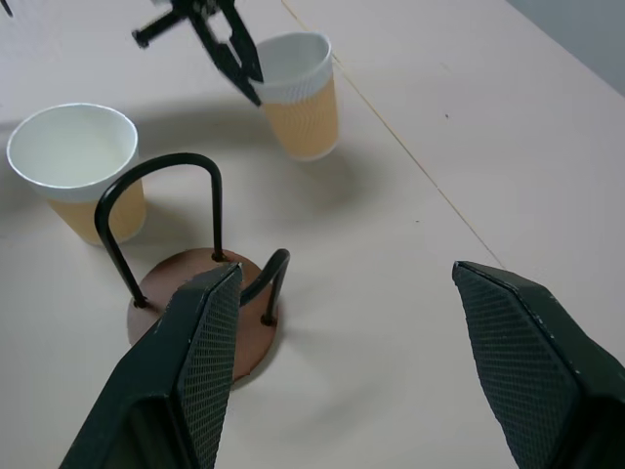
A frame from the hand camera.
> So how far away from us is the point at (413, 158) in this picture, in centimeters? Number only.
40.0
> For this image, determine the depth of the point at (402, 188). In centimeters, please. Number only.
37.6
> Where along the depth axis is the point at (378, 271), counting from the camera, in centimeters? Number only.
32.6
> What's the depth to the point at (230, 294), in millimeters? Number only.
92
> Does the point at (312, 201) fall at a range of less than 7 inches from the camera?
Nope
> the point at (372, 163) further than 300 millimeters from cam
Yep
